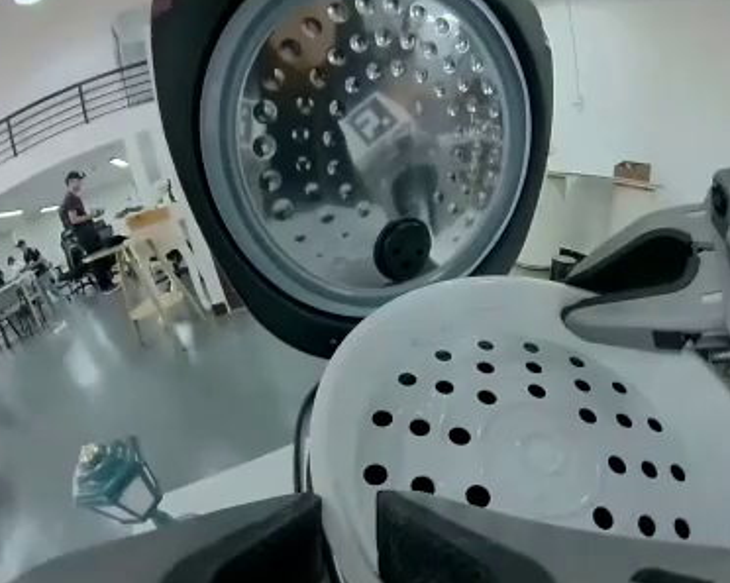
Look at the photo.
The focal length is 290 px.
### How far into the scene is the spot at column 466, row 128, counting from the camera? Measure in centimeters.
20.1

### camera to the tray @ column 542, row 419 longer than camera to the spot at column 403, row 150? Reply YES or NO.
NO

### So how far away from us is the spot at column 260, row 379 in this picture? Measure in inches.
55.9

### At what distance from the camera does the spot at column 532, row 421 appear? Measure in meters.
0.149

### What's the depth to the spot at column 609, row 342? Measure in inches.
6.1

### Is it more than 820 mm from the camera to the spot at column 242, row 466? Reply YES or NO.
NO

